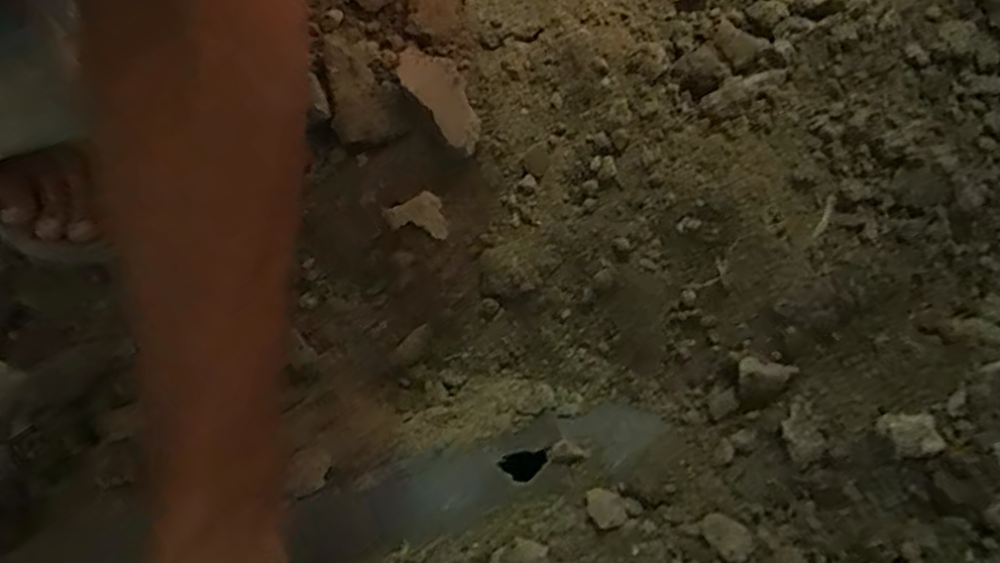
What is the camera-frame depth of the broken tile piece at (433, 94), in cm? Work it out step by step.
Edges: (400, 53), (475, 149)
Physical span across the line of sight ≈ 7.5 cm
Span in the image = sqrt((475 - 400)^2 + (149 - 53)^2) = 122 px
Focal length ≈ 620 px
Distance from the camera = focal length * physical span / span in the image = 620 * 7.5 / 122 = 38.1 cm
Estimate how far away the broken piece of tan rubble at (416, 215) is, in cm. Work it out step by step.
Edges: (383, 215), (445, 215)
Physical span across the line of sight ≈ 3.9 cm
Span in the image = 445 - 383 = 62 px
Distance from the camera = focal length * physical span / span in the image = 620 * 3.9 / 62 = 39.0 cm
